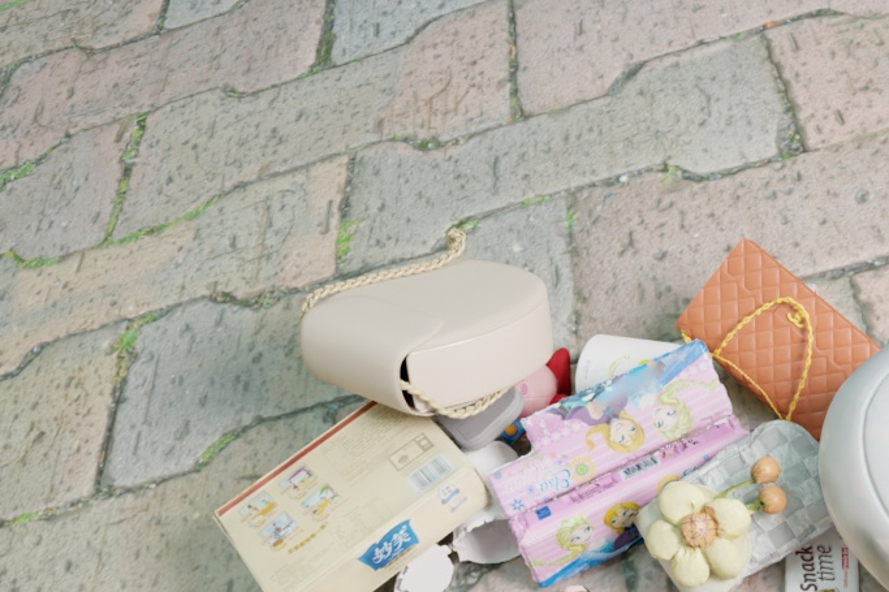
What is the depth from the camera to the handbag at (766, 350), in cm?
110.0
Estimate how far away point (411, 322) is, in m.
1.063
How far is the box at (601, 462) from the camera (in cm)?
105.6
